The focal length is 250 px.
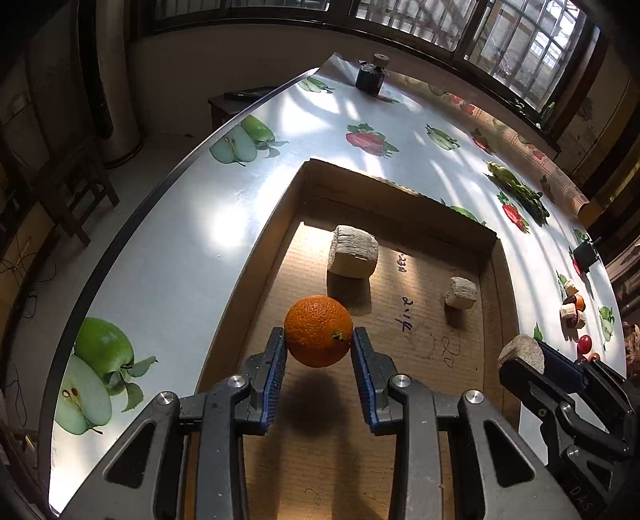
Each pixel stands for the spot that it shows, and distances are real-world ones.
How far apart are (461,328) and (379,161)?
0.213 m

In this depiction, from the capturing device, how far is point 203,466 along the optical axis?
0.041m

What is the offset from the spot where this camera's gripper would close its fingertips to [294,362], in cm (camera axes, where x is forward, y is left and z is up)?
(1.4, 1.5, -2.3)

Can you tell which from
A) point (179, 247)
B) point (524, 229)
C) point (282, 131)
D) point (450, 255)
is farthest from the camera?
point (524, 229)

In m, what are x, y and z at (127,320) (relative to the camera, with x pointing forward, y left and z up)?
(0.123, 0.125, -0.033)

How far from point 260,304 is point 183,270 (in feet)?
0.199

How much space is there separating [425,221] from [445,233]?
0.027 metres

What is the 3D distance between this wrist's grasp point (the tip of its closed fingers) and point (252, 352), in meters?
0.046

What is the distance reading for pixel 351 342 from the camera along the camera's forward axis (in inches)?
4.39

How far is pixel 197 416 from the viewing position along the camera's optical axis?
0.061 m

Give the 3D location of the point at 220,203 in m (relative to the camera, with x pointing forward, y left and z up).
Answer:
(0.188, 0.082, 0.055)

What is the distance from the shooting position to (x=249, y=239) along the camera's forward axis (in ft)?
0.608

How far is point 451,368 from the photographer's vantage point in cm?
15.9

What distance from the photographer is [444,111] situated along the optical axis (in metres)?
0.451

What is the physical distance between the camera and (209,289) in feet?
0.518

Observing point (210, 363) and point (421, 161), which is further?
point (421, 161)

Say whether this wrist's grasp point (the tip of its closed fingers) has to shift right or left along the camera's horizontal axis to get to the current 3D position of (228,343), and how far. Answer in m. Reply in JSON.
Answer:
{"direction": "left", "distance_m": 0.050}

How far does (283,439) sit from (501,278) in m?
0.222

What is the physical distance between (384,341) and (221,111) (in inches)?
41.18

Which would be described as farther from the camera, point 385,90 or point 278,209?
point 385,90

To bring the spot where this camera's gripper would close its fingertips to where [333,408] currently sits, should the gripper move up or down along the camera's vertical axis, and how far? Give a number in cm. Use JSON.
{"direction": "down", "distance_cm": 5.0}

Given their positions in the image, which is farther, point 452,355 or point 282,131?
point 282,131

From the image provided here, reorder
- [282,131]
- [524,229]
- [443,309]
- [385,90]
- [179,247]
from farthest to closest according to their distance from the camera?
1. [385,90]
2. [524,229]
3. [282,131]
4. [443,309]
5. [179,247]

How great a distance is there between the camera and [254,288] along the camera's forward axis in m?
0.150

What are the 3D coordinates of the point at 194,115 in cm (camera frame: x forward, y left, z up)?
(119.5, 79.4, 98.0)

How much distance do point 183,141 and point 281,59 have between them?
35.88 inches

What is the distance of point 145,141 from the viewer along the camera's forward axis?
1.316m
